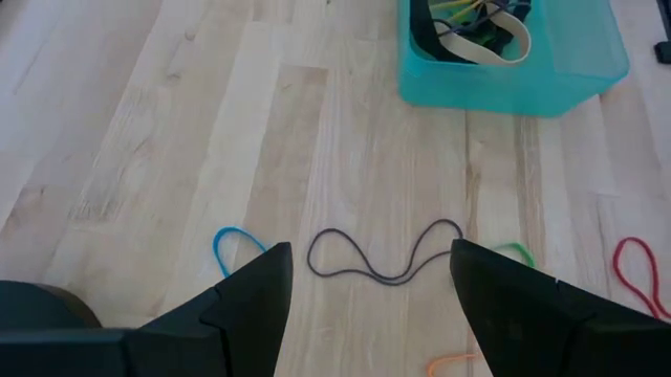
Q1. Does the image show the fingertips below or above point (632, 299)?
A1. Above

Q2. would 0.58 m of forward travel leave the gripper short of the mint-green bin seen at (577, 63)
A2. No

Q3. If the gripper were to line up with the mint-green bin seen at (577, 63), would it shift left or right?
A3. right

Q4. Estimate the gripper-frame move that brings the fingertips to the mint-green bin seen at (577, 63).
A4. 0.218 m right; 0.062 m up; 0.250 m forward

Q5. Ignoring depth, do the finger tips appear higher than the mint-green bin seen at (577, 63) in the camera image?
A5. No

